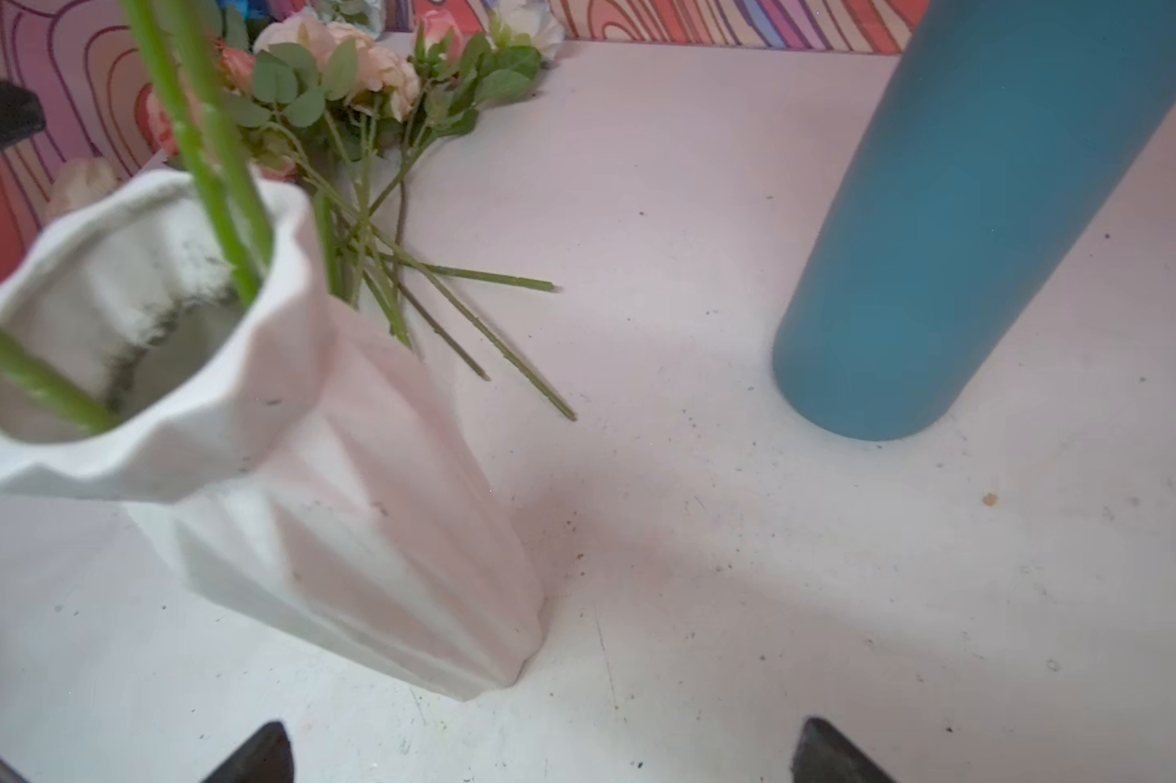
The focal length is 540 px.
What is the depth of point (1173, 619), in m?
0.25
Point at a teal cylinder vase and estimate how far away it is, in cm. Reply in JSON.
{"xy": [1053, 53], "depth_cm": 15.5}
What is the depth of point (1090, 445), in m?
0.29
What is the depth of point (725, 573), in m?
0.29
